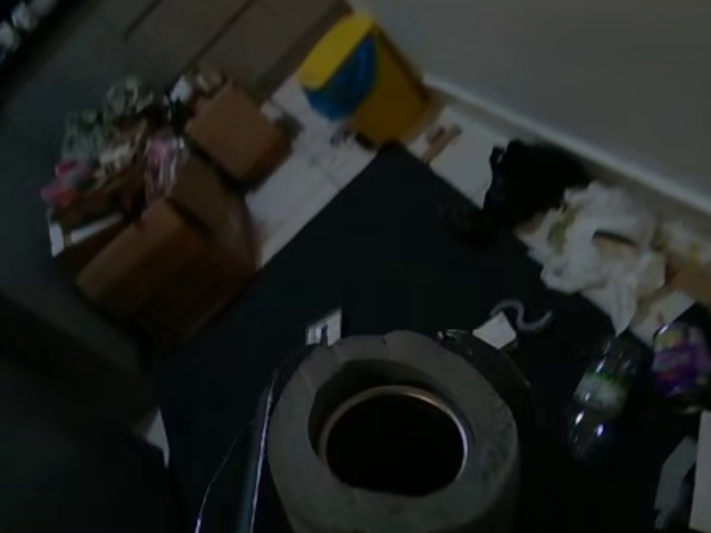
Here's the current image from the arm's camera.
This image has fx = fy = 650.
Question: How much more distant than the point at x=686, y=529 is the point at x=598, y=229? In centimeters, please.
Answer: Close to 25.5cm.

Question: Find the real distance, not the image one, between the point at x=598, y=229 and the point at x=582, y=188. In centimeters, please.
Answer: They're about 11.7cm apart.

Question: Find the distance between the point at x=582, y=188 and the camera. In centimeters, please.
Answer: About 113.2cm from the camera.

